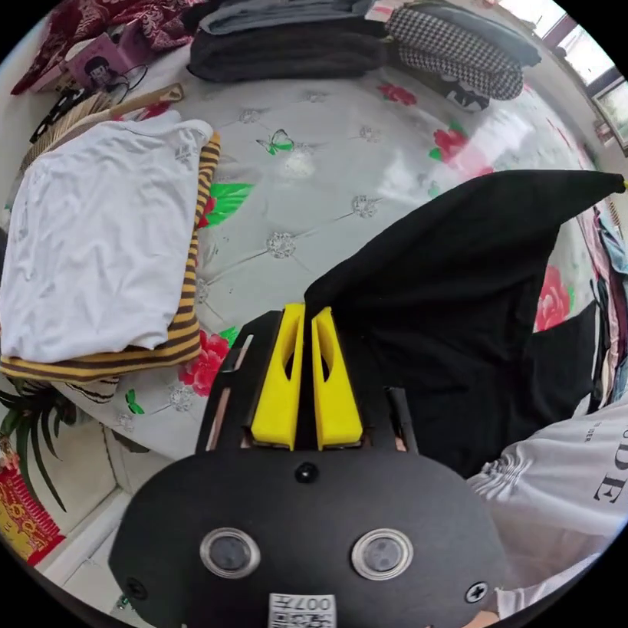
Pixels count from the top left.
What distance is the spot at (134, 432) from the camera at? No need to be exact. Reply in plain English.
The distance from the camera to the spot at (134, 432) is 0.23 m.
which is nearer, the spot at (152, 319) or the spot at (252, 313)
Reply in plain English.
Checking the spot at (152, 319) against the spot at (252, 313), the one with less depth is the spot at (152, 319).
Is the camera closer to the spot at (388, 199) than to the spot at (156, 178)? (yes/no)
No.
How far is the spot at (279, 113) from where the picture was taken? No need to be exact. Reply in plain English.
The spot at (279, 113) lies at roughly 0.25 m from the camera.
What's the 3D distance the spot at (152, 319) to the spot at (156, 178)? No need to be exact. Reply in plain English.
The 3D distance between the spot at (152, 319) and the spot at (156, 178) comes to 0.16 m.
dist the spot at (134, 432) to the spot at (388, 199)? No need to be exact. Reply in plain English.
The distance from the spot at (134, 432) to the spot at (388, 199) is 0.50 m.
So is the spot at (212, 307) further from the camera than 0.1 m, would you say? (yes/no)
Yes.
